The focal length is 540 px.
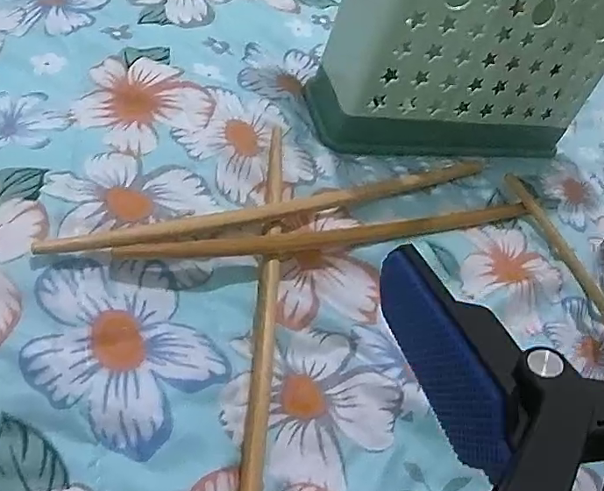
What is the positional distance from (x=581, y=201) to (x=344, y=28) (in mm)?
191

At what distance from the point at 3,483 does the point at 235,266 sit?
0.115 meters

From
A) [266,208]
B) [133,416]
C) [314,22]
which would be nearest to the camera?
[133,416]

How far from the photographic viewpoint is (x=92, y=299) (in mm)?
171

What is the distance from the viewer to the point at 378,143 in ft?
0.915

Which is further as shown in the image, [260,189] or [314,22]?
[314,22]

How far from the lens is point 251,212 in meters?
0.212

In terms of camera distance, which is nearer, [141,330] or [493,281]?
[141,330]

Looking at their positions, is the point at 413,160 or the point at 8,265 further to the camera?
the point at 413,160

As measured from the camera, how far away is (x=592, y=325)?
0.253 metres

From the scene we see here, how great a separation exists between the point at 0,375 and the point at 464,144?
0.260 m

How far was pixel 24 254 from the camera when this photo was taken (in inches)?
6.56

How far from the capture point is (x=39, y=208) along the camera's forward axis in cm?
17.5

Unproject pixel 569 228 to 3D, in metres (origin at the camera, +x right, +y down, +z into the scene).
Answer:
(0.160, -0.001, 0.295)

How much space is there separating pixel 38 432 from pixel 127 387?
0.032 meters

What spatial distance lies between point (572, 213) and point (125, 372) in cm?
26.7

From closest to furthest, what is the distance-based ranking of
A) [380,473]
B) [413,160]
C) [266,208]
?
[380,473]
[266,208]
[413,160]

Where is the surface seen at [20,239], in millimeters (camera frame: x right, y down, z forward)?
(-95, 1, 168)

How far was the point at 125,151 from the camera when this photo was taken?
0.715ft

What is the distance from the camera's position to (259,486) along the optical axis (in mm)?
160

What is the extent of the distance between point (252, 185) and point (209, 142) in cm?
2.8

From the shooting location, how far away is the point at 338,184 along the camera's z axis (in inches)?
9.97

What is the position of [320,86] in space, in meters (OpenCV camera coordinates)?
(0.011, -0.085, 0.284)
